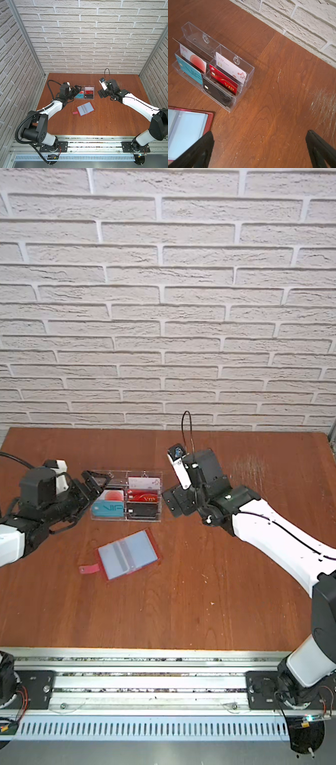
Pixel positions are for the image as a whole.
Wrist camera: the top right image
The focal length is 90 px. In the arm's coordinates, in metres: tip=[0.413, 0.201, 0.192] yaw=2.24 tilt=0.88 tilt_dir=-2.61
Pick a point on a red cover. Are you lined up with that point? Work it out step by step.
Red cover: pixel (210, 116)
Going straight down, the gripper lands at: (247, 129)
Gap right in the picture ≈ -0.100 m
Gap up in the picture ≈ 0.030 m
Picture right, in the arm's axes = (cos(yaw), sin(yaw)) = (cos(2.24), sin(2.24)) = (-0.620, 0.784)
Picture up, in the arm's axes = (-sin(yaw), cos(yaw)) = (-0.784, -0.620)
Move = gap right * picture right + gap up * picture up = -0.100 * (-0.620, 0.784) + 0.030 * (-0.784, -0.620) = (0.038, -0.097) m
New position = tip + move = (0.413, 0.201) + (0.038, -0.097) = (0.451, 0.104) m
Distance to move = sqrt(0.038^2 + (-0.097)^2) = 0.104 m
Lined up (within 0.02 m)? 0.104 >= 0.02, so no
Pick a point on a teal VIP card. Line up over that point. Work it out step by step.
Teal VIP card: pixel (191, 72)
Going straight down, the gripper lands at: (247, 129)
Gap right in the picture ≈ -0.161 m
Gap up in the picture ≈ 0.134 m
Picture right, in the arm's axes = (cos(yaw), sin(yaw)) = (cos(2.24), sin(2.24)) = (-0.620, 0.784)
Picture up, in the arm's axes = (-sin(yaw), cos(yaw)) = (-0.784, -0.620)
Move = gap right * picture right + gap up * picture up = -0.161 * (-0.620, 0.784) + 0.134 * (-0.784, -0.620) = (-0.005, -0.209) m
New position = tip + move = (0.413, 0.201) + (-0.005, -0.209) = (0.408, -0.008) m
Distance to move = sqrt((-0.005)^2 + (-0.209)^2) = 0.209 m
Already lined up (within 0.02 m)? 0.209 >= 0.02, so no
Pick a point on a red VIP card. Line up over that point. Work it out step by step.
Red VIP card: pixel (223, 81)
Going straight down, the gripper lands at: (247, 129)
Gap right in the picture ≈ -0.070 m
Gap up in the picture ≈ 0.106 m
Picture right, in the arm's axes = (cos(yaw), sin(yaw)) = (cos(2.24), sin(2.24)) = (-0.620, 0.784)
Picture up, in the arm's axes = (-sin(yaw), cos(yaw)) = (-0.784, -0.620)
Move = gap right * picture right + gap up * picture up = -0.070 * (-0.620, 0.784) + 0.106 * (-0.784, -0.620) = (-0.040, -0.121) m
New position = tip + move = (0.413, 0.201) + (-0.040, -0.121) = (0.373, 0.080) m
Distance to move = sqrt((-0.040)^2 + (-0.121)^2) = 0.127 m
Already lined up (within 0.02 m)? 0.127 >= 0.02, so no
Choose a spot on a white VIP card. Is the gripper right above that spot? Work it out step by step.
White VIP card: pixel (230, 66)
Going straight down, the gripper lands at: (247, 129)
Gap right in the picture ≈ -0.050 m
Gap up in the picture ≈ 0.127 m
Picture right, in the arm's axes = (cos(yaw), sin(yaw)) = (cos(2.24), sin(2.24)) = (-0.620, 0.784)
Picture up, in the arm's axes = (-sin(yaw), cos(yaw)) = (-0.784, -0.620)
Move = gap right * picture right + gap up * picture up = -0.050 * (-0.620, 0.784) + 0.127 * (-0.784, -0.620) = (-0.069, -0.118) m
New position = tip + move = (0.413, 0.201) + (-0.069, -0.118) = (0.344, 0.083) m
Distance to move = sqrt((-0.069)^2 + (-0.118)^2) = 0.137 m
Lined up (within 0.02 m)? 0.137 >= 0.02, so no
